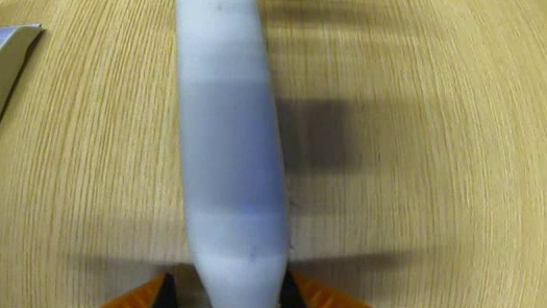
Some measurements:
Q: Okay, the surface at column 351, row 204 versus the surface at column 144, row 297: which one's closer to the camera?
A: the surface at column 144, row 297
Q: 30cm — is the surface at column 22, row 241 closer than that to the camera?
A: yes
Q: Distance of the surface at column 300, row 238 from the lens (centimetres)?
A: ~16.9cm
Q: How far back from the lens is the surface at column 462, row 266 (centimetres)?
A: ~17.2cm
